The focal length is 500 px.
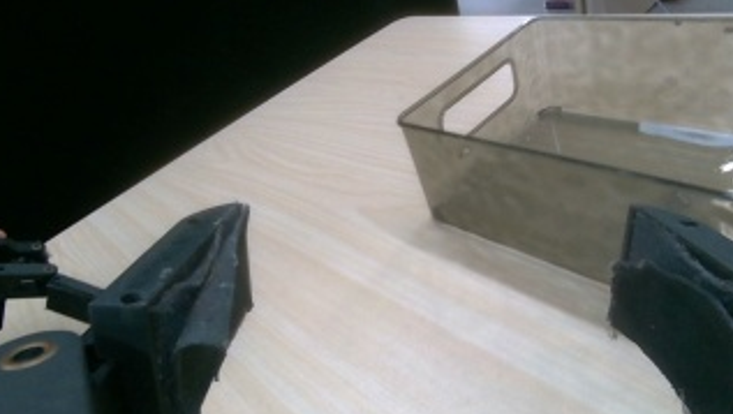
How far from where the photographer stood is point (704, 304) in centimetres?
7.2

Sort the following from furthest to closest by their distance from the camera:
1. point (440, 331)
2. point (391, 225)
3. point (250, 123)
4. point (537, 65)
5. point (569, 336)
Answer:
point (250, 123) > point (537, 65) > point (391, 225) > point (440, 331) > point (569, 336)

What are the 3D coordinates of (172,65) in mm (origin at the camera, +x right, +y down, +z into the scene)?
(-491, -358, 1280)

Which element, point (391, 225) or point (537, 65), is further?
point (537, 65)

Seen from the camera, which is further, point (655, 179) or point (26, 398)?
point (655, 179)

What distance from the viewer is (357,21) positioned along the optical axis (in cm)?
161.2

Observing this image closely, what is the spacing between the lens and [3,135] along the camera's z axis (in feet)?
3.539

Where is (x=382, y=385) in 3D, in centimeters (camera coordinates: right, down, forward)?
(0.8, 8.8, 25.0)

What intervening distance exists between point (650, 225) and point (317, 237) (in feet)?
0.945

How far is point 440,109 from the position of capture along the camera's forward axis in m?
0.318

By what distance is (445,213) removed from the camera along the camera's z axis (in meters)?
0.317

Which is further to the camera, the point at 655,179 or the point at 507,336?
the point at 507,336

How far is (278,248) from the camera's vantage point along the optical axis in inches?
14.35

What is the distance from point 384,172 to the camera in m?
0.398

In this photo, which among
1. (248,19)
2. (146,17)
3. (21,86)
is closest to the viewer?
(21,86)

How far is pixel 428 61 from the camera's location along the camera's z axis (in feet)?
1.812

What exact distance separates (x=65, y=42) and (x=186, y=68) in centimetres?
27.4

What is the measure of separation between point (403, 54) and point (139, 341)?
568mm

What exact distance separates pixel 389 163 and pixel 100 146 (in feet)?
3.426

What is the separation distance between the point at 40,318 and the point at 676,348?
43.2 cm

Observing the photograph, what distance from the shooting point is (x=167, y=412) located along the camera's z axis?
2.78 inches

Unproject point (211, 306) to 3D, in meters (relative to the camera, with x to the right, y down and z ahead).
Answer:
(-0.025, 0.016, 0.081)

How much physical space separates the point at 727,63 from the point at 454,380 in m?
0.243
